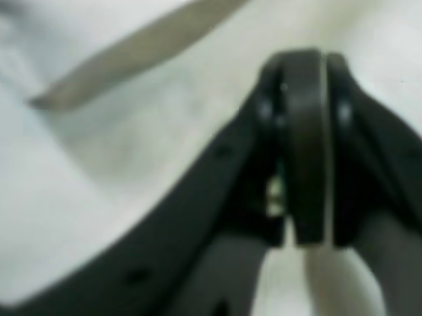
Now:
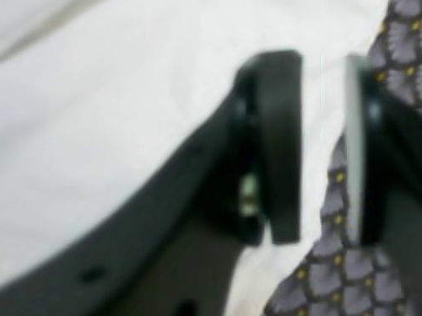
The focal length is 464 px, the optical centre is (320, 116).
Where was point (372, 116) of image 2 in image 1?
on the gripper
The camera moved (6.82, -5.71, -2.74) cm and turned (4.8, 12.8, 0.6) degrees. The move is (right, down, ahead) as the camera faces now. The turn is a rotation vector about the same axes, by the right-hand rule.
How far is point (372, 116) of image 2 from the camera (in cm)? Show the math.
Match in image 1: it moves with the camera, so can't triangulate
Depth by eye ≈ 9.2 cm
